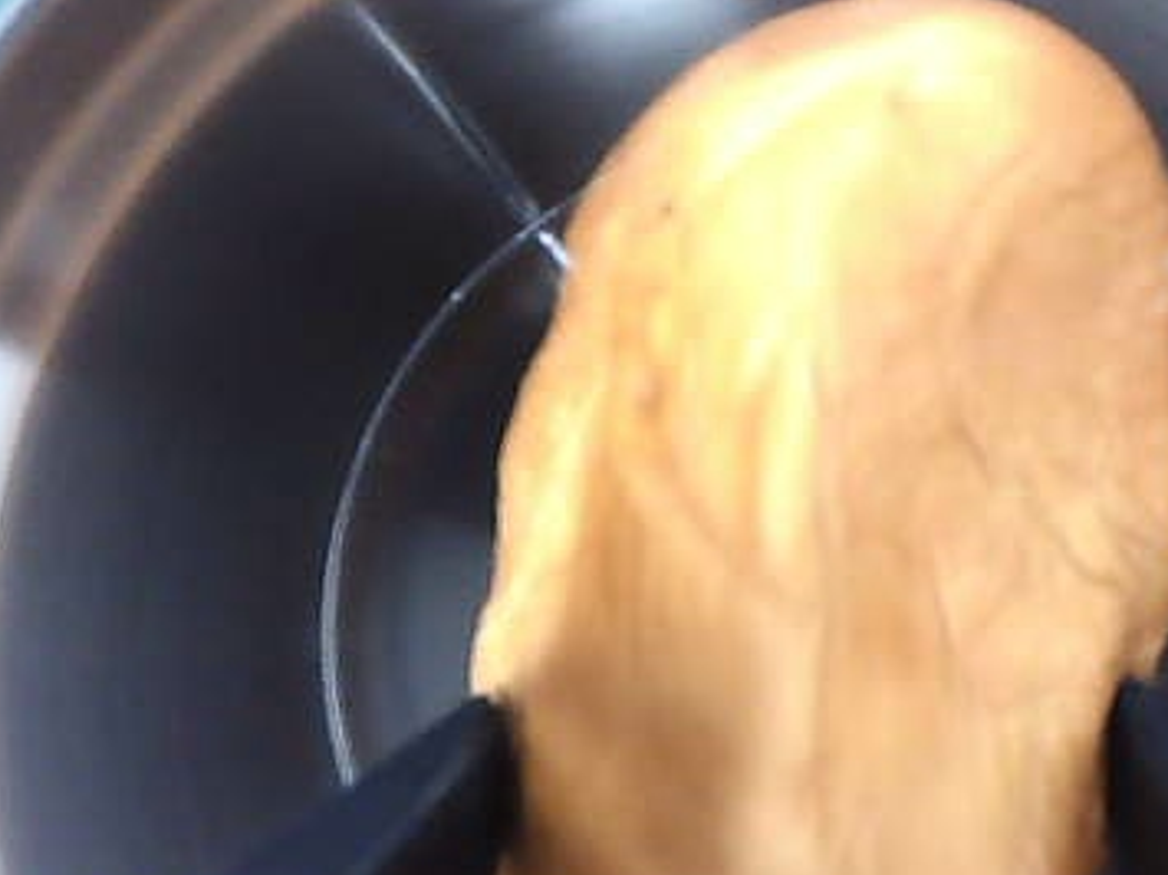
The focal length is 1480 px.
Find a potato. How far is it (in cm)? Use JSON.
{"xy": [843, 541], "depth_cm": 10.2}
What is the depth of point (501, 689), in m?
0.11
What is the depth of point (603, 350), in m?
0.11
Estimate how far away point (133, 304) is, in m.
0.14
